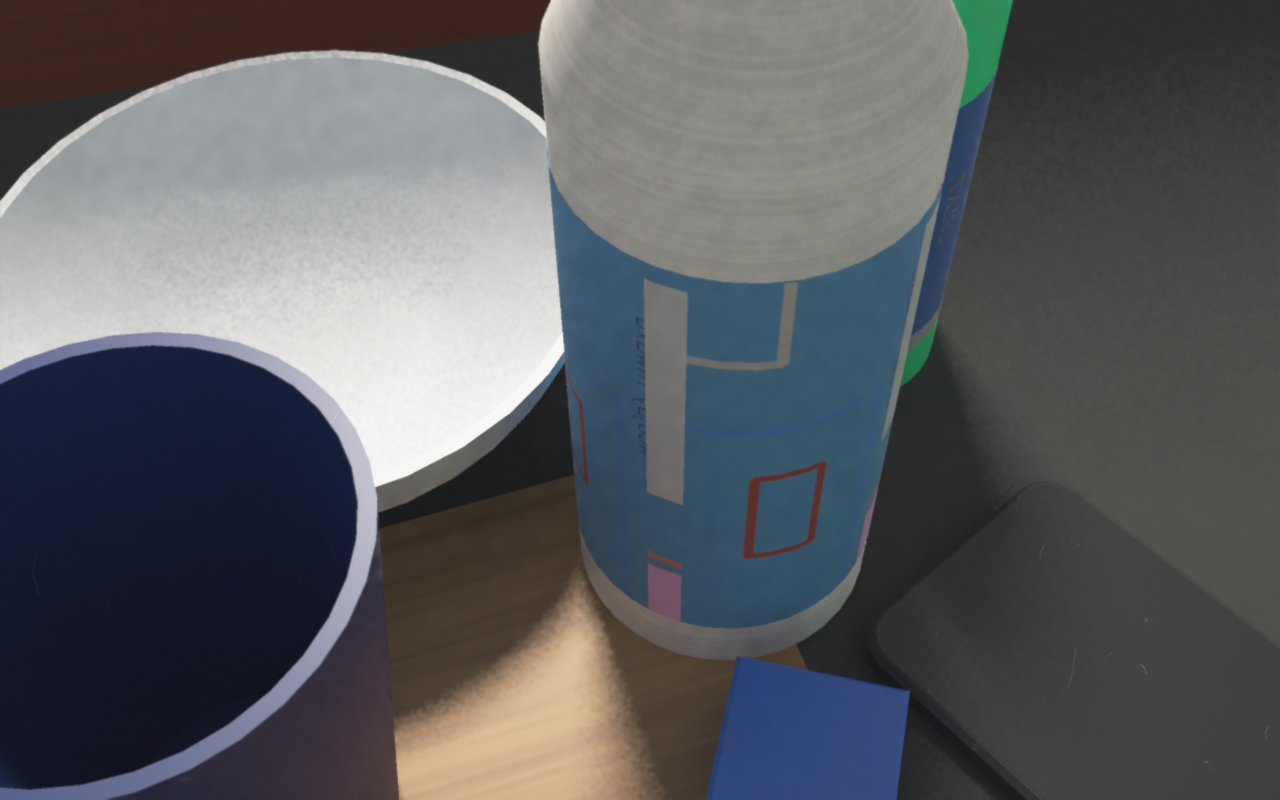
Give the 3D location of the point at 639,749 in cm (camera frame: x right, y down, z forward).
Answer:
(0.0, 7.8, 30.9)

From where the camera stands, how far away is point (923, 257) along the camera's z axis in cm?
24.5

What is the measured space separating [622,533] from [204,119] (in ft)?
0.59

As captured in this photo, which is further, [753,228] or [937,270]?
[937,270]

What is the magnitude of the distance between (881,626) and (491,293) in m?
0.14

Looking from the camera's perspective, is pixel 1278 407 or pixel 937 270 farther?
pixel 1278 407

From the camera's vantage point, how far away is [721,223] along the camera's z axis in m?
0.21

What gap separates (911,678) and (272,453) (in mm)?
151

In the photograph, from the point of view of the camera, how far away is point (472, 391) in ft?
1.19

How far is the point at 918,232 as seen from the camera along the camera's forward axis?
0.765ft

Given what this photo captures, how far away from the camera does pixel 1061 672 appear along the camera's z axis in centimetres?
31.3

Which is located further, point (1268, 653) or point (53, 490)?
point (1268, 653)

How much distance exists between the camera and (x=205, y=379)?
0.24 m

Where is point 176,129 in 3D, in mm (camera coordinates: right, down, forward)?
(-127, -74, 383)

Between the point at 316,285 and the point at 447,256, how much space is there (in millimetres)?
38

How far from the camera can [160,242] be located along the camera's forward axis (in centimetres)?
38.4

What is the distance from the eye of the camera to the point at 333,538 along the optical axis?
0.26m
